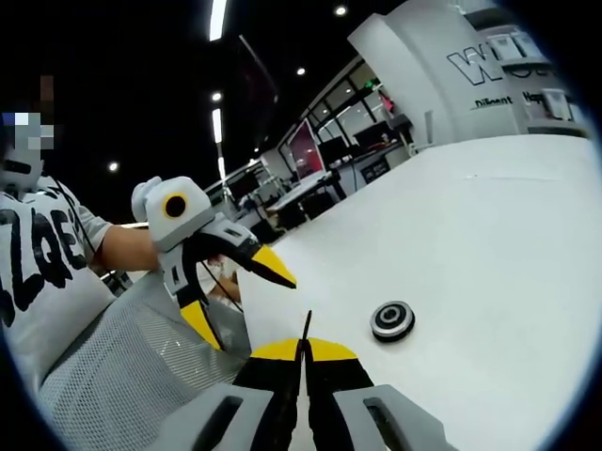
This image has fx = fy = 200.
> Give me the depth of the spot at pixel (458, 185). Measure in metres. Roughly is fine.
0.35 metres
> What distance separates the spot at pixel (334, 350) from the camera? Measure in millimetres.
86 millimetres
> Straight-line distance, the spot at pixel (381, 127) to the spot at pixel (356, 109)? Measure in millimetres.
1149 millimetres
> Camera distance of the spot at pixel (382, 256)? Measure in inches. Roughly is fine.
12 inches
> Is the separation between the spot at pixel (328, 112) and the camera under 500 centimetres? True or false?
True
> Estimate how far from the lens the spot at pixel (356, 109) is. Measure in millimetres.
3069 millimetres
